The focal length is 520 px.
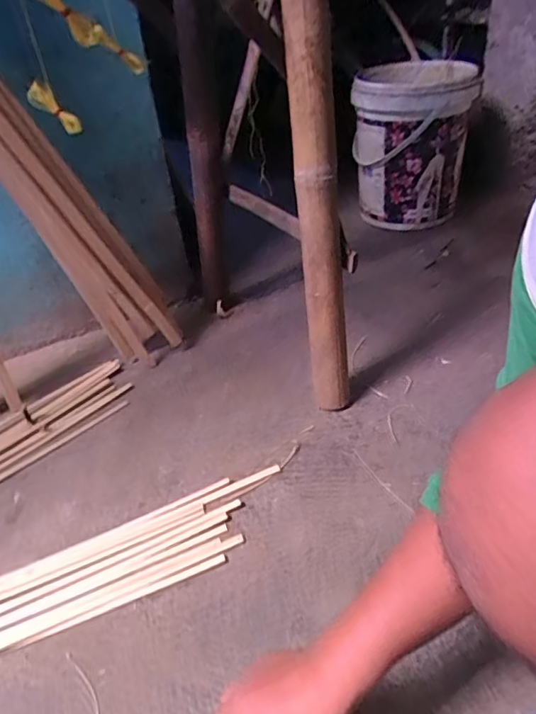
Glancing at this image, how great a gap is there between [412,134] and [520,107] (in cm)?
38.4

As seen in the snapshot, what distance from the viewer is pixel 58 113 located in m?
0.76

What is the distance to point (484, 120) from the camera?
1.50m

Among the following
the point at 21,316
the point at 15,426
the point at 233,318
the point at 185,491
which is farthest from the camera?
the point at 233,318

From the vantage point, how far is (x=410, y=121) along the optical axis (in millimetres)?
1321

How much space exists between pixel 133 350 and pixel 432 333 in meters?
0.62

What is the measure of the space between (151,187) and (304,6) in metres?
0.63

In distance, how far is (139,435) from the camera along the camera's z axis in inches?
35.57

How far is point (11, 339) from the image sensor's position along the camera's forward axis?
3.483ft

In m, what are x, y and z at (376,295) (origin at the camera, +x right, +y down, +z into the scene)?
(0.256, -0.147, 1.232)

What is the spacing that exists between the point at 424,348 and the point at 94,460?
65.8 cm

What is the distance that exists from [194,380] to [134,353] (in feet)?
0.48

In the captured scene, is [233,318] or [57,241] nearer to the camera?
[57,241]

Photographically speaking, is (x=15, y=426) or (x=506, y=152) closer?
(x=15, y=426)

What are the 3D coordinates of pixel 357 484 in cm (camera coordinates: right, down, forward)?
(13.6, 19.3, 79.2)

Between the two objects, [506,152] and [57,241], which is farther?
[506,152]

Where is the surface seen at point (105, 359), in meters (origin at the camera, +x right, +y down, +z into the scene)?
(-0.330, 0.005, 1.056)

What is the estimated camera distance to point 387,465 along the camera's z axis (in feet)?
2.66

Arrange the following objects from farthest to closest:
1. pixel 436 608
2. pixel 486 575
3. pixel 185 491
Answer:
1. pixel 185 491
2. pixel 436 608
3. pixel 486 575

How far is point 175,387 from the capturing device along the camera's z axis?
3.310 feet

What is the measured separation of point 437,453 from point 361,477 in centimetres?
12.3

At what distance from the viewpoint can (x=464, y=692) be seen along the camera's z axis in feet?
1.80

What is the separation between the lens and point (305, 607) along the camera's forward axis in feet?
2.12
